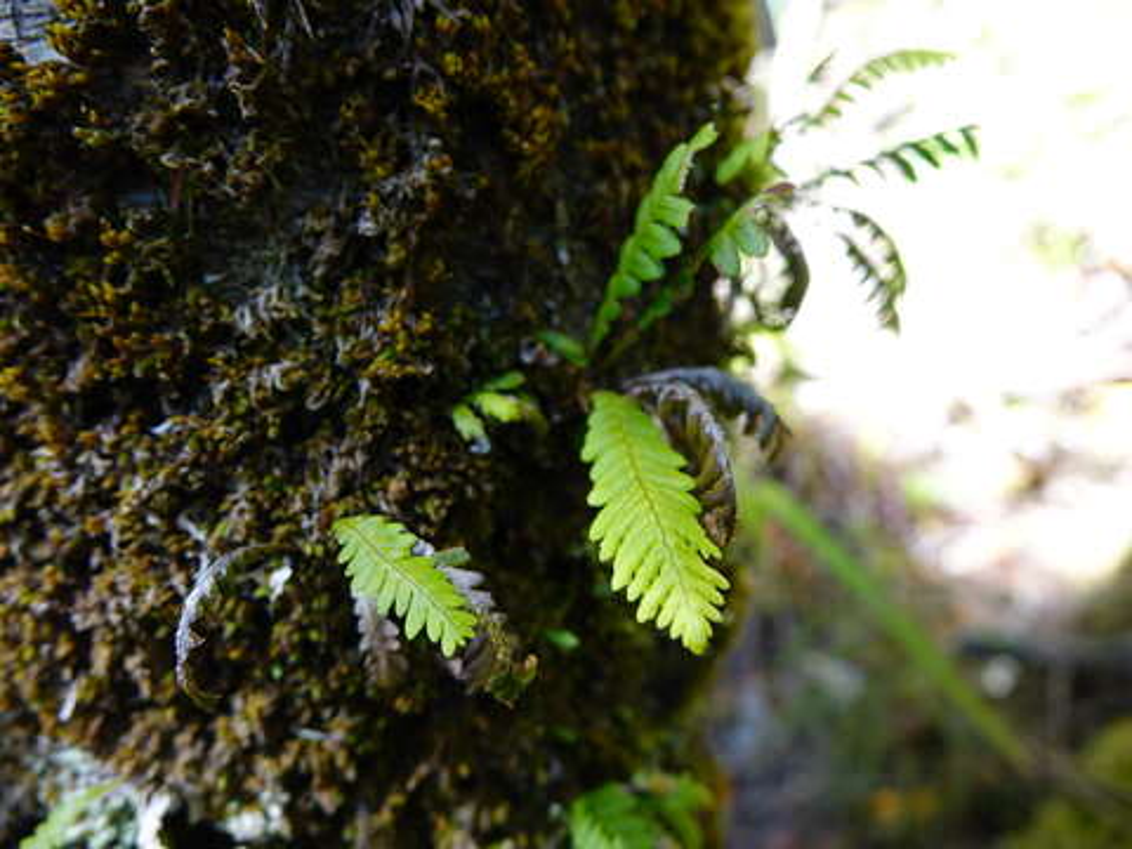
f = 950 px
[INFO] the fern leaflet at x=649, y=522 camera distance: 154 millimetres
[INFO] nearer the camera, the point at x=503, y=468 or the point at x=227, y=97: the point at x=227, y=97
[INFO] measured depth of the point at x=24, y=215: 161 millimetres
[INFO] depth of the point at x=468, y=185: 172 millimetres
